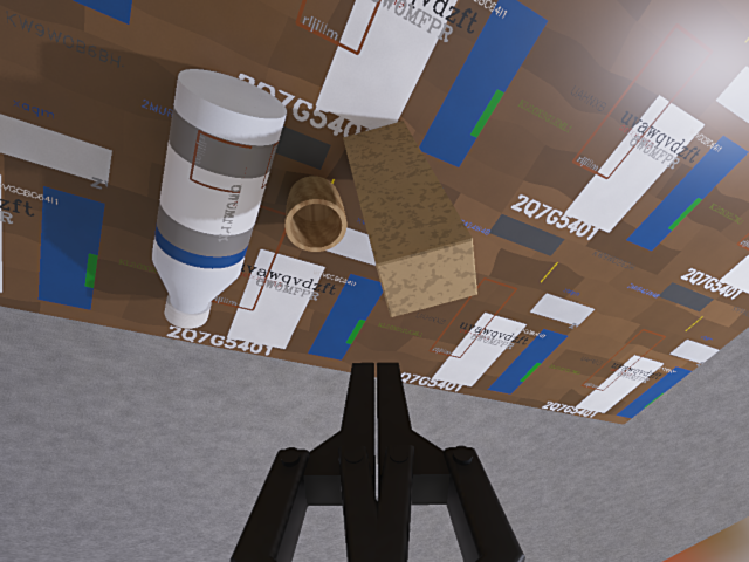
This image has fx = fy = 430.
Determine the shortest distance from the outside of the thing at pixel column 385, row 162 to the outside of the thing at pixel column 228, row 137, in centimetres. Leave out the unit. 4.1
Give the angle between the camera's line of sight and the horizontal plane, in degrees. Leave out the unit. 50
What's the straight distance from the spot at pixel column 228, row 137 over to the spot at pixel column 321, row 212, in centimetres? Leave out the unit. 10.2
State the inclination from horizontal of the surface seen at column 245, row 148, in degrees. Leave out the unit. 23
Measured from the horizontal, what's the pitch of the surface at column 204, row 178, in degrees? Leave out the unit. 11
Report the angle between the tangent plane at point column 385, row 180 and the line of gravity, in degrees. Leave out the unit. 0
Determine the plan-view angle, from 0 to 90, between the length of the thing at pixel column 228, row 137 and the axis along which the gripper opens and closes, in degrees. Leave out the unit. 66
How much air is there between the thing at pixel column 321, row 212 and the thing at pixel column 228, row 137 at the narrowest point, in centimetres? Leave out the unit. 1.7
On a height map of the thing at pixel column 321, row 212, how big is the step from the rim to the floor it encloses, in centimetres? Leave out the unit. 3.2
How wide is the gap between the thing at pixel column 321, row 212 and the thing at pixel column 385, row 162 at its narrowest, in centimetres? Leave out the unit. 1.2
